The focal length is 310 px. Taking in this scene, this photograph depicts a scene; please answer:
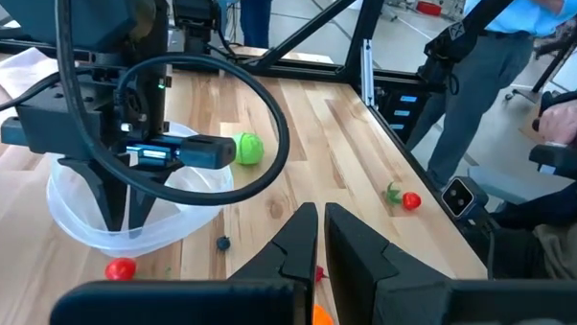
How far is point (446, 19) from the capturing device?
4734 millimetres

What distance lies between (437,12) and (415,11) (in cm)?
33.7

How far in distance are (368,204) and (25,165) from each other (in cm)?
44.2

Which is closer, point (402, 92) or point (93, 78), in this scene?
point (93, 78)

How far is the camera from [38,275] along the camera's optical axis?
28.6 cm

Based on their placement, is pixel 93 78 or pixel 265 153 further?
pixel 265 153

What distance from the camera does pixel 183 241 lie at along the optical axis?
0.339 m

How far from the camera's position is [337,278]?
0.280 ft

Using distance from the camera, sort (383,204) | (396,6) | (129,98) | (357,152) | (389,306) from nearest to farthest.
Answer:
(389,306) < (129,98) < (383,204) < (357,152) < (396,6)

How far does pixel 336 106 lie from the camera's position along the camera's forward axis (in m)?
0.662

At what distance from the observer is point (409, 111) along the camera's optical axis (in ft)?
2.716

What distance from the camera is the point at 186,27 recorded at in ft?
2.137

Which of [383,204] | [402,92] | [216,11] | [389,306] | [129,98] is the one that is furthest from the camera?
[402,92]

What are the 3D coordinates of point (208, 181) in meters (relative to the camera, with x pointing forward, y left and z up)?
(0.393, 0.100, -0.024)

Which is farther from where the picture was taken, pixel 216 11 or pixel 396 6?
pixel 396 6

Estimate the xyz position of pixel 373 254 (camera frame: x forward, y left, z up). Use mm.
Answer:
(68, -19, -20)

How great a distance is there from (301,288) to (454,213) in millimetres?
462

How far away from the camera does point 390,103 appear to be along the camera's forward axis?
2.631ft

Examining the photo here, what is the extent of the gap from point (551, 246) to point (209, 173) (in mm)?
445

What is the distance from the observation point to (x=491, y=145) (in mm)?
2363

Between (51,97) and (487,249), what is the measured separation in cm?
48.9

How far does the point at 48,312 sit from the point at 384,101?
75.3cm

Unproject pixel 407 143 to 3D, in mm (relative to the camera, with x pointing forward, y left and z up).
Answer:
(893, -348, 56)
